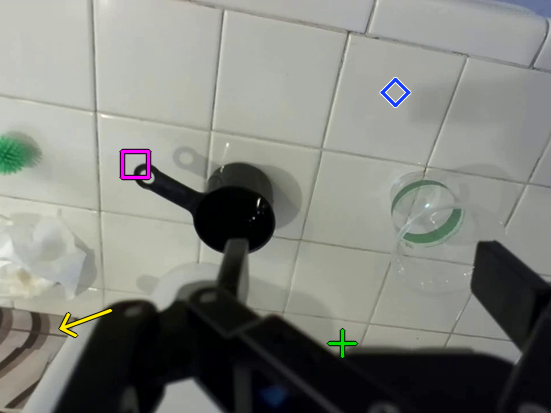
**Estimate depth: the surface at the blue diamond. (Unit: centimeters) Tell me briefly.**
Maybe 39.5 cm.

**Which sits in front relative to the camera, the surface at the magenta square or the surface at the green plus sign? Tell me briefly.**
The surface at the magenta square is in front.

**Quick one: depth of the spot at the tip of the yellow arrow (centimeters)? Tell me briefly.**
About 51.9 cm.

